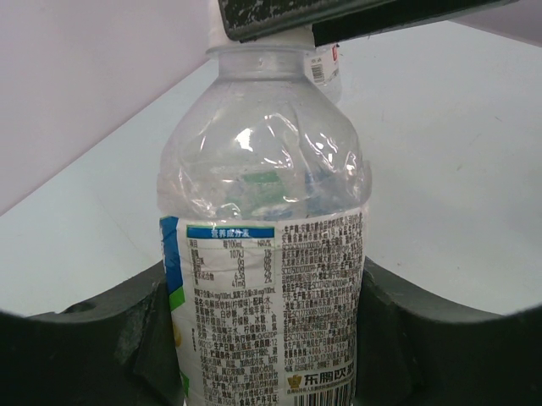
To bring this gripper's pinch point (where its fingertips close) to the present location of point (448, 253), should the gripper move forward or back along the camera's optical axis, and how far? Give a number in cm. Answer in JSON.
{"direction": "forward", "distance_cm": 24.2}

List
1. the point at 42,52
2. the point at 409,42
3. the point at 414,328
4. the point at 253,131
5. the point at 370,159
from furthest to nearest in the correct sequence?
the point at 409,42 → the point at 42,52 → the point at 370,159 → the point at 253,131 → the point at 414,328

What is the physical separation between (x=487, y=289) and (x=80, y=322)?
414 millimetres

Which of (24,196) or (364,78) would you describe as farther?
(24,196)

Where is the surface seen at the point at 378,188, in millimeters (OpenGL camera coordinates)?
(144, 24, -457)

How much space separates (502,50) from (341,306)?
0.626 metres

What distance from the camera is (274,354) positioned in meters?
0.092

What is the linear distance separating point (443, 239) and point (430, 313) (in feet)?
1.237

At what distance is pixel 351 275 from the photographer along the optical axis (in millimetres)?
96

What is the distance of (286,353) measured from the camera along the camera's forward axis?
0.093 meters

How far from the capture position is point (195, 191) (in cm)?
8.5

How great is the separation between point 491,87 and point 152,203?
0.561 m

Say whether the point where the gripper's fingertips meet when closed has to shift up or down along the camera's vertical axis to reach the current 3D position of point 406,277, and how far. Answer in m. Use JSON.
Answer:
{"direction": "down", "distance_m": 0.067}

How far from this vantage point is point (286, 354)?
93 millimetres

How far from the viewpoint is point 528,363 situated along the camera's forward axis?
0.136 ft

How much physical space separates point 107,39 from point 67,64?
0.081 m

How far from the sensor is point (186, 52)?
67.6 cm

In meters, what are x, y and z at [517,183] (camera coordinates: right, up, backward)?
(0.308, 0.027, -0.414)

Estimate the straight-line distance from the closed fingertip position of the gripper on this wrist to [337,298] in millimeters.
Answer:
59

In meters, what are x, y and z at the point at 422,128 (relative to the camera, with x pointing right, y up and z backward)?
(0.221, 0.114, -0.490)

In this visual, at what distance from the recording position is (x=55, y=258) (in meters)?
0.532

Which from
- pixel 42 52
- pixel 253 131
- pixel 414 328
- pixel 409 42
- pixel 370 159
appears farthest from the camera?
pixel 409 42

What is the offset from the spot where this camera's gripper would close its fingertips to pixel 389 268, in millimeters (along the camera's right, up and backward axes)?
(141, -58, -249)

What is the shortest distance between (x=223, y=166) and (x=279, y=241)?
0.024 meters

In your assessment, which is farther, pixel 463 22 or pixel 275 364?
pixel 463 22

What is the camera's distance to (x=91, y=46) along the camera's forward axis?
562 millimetres

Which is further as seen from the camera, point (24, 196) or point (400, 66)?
point (24, 196)
